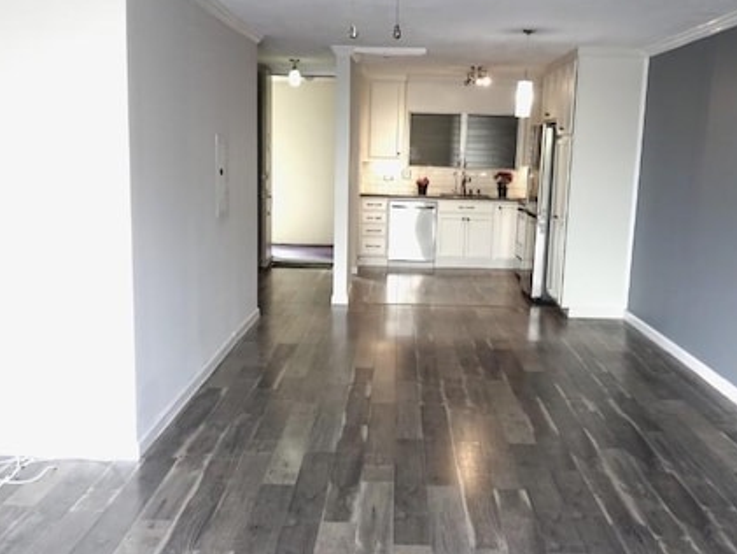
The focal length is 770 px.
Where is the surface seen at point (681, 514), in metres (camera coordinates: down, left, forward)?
(1.03, -1.36, 3.26)

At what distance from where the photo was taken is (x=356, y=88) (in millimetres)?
8261

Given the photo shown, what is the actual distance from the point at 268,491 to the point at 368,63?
6458 mm

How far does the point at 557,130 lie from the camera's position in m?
7.64

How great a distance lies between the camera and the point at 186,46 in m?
4.50

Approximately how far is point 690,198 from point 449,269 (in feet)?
15.2

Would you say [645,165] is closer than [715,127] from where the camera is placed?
No

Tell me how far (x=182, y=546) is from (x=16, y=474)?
112cm

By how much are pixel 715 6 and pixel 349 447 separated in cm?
345

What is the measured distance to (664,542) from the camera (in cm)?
302

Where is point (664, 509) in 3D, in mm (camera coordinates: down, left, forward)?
(1020, -1302, 3313)

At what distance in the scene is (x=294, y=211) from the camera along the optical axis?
12.0 meters

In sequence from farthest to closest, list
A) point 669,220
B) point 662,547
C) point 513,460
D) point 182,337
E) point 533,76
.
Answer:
1. point 533,76
2. point 669,220
3. point 182,337
4. point 513,460
5. point 662,547

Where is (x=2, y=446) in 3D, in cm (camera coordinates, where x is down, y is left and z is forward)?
(83, 179, 383)

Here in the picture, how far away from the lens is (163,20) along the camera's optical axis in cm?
408

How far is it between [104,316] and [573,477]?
7.78 ft

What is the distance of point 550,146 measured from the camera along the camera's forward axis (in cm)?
777

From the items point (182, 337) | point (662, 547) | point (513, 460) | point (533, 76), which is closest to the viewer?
point (662, 547)

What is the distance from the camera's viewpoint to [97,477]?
360cm

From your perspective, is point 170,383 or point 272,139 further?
point 272,139

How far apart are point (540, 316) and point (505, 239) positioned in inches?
116

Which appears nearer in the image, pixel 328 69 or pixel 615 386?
pixel 615 386

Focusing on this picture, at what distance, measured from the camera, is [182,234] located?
14.8ft
